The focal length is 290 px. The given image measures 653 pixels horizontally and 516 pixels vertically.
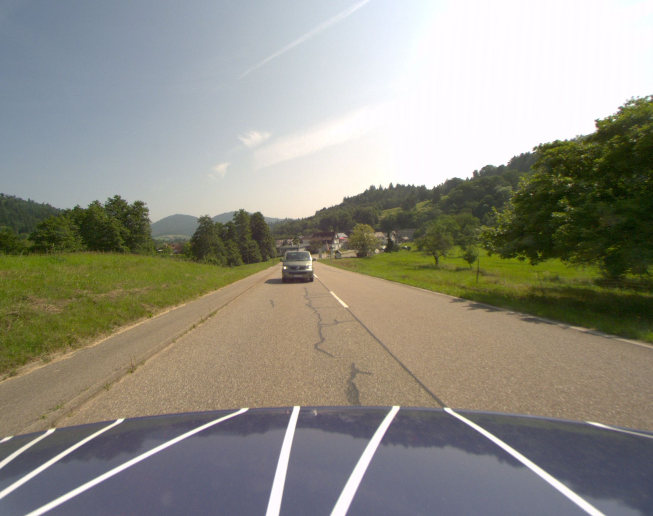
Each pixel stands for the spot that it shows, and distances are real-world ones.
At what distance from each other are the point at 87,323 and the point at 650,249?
475 inches

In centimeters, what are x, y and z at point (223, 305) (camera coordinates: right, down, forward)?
(-355, 162, 957)

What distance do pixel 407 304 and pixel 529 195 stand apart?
5.22 metres

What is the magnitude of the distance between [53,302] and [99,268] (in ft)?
12.5

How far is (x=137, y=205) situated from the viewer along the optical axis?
2551 inches

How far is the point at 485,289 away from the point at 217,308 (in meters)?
11.0

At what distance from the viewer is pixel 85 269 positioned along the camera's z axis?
349 inches

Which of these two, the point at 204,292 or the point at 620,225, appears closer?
the point at 620,225

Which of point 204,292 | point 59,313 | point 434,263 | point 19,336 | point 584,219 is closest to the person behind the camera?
point 19,336

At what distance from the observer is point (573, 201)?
9.21 m

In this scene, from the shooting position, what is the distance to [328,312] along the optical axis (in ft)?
28.6

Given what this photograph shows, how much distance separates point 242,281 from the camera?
1950 centimetres

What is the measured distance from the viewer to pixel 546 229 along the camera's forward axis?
913cm

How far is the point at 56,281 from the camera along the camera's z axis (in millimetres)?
6961

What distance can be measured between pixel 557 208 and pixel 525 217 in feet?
2.62

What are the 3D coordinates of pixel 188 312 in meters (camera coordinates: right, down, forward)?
(-4.24, 1.66, 8.50)

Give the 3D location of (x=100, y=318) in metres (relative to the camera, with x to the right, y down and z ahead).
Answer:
(-5.08, 1.36, 6.04)

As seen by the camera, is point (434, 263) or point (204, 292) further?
point (434, 263)

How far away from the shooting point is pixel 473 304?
9.38 metres

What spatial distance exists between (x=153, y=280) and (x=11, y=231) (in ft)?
253

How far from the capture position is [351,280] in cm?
1888

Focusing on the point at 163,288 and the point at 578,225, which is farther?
the point at 163,288

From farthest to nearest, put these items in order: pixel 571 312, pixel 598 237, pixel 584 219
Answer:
pixel 571 312
pixel 584 219
pixel 598 237
